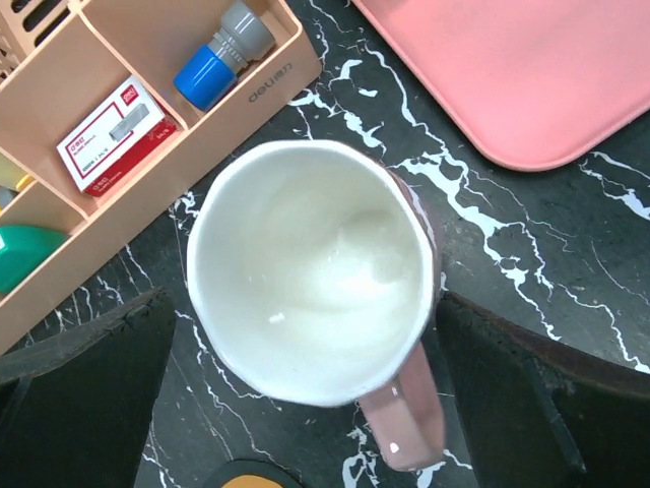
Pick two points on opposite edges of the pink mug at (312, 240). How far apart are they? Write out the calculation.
Actual span: about 8.1 cm
Opposite edges: (310, 141), (316, 406)
Apparent span = sqrt((316 - 310)^2 + (406 - 141)^2) = 265 px
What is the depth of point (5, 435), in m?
0.068
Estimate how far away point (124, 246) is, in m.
0.293
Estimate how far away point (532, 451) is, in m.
0.087
